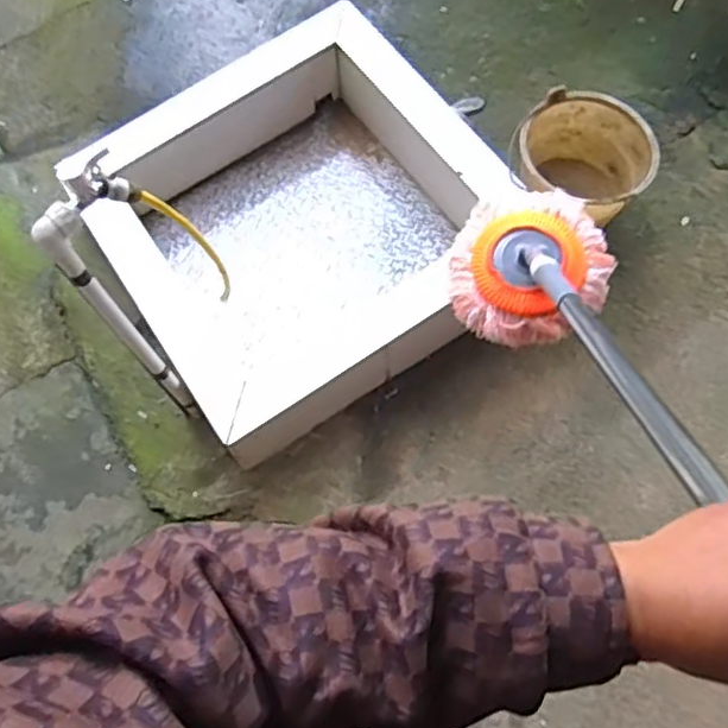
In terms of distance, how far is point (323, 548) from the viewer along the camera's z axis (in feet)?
1.014

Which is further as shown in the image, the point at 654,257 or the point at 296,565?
the point at 654,257

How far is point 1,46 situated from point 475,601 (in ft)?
7.125

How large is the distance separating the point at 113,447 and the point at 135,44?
1138mm

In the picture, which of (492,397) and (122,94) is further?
(122,94)

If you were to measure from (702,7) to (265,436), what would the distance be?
5.166 feet

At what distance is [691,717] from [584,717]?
17.5 centimetres

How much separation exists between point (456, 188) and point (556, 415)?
53.6 cm

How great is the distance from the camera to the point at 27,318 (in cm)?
151.2

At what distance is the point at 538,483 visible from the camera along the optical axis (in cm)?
138.0

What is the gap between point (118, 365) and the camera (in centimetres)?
148.7

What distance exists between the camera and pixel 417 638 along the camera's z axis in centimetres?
28.7

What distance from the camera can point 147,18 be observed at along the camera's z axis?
1930 mm

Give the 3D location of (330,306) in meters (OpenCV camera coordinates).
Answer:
(-0.071, -0.121, 1.510)

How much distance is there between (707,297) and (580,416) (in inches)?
15.59

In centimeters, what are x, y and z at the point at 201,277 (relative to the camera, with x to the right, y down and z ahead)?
(-36.0, -19.1, 156.4)

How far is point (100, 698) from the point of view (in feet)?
0.762

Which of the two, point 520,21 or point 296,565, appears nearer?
point 296,565

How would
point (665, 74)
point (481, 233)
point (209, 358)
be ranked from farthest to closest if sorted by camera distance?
point (665, 74) > point (209, 358) > point (481, 233)

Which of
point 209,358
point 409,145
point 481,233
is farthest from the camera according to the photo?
point 409,145

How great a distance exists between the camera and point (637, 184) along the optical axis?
146.1cm

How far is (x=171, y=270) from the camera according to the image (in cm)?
153.8

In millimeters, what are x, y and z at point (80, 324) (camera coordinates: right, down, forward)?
(-618, -85, 1528)
